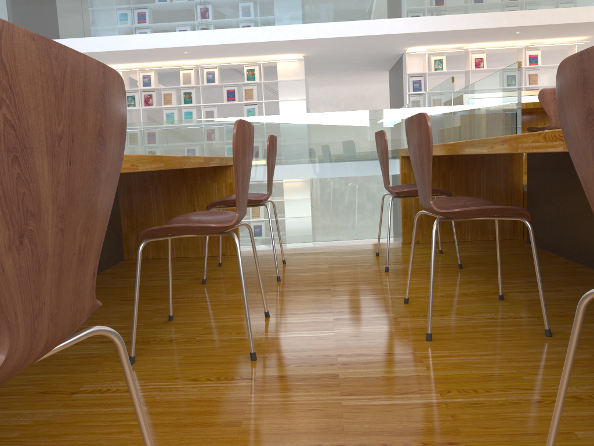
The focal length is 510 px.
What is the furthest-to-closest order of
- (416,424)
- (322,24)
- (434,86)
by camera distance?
(434,86) > (322,24) > (416,424)

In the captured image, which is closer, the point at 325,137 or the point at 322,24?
the point at 325,137

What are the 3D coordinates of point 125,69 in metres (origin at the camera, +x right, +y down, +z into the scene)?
(-2.97, -2.64, 8.89)

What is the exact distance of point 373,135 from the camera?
3.26 meters

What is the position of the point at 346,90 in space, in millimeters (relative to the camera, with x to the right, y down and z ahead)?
(1231, -3313, 12916)

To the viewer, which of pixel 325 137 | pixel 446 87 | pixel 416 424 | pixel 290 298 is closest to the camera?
pixel 416 424

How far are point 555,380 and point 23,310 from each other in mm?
1228

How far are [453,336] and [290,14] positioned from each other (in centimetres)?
705

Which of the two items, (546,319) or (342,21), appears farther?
(342,21)

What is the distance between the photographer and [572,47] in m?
8.78

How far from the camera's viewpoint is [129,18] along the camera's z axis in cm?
781

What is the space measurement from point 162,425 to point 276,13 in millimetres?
7492

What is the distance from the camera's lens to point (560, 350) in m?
1.45

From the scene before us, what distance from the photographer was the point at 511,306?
73.7 inches

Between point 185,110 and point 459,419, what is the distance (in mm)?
8616

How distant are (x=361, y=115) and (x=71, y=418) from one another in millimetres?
7138

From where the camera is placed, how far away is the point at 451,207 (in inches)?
72.7

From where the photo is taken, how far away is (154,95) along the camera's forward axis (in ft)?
29.7

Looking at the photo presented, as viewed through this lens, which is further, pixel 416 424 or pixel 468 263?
pixel 468 263

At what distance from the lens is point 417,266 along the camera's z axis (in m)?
2.63

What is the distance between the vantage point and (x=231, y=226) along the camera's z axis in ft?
5.05

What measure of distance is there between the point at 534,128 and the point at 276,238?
2.46m

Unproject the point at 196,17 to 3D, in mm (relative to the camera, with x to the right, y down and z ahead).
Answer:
(-1520, -3097, 7769)
